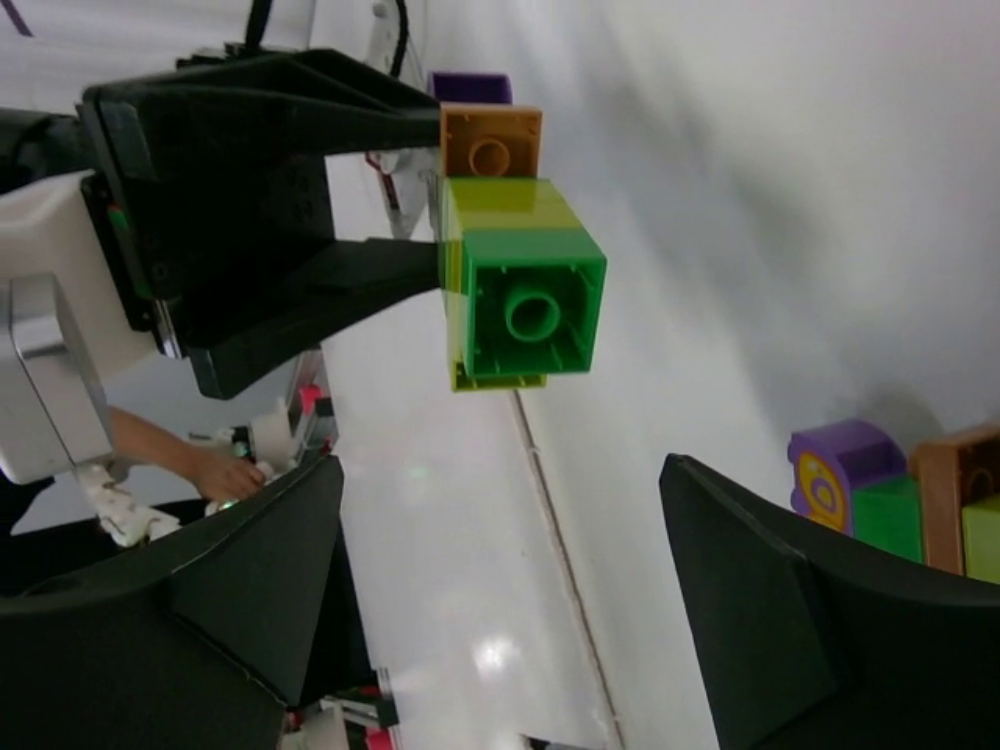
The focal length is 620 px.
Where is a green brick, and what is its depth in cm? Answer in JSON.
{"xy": [886, 508], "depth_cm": 17.0}
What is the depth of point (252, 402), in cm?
166.6
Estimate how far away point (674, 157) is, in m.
0.267
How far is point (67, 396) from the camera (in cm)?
14.7
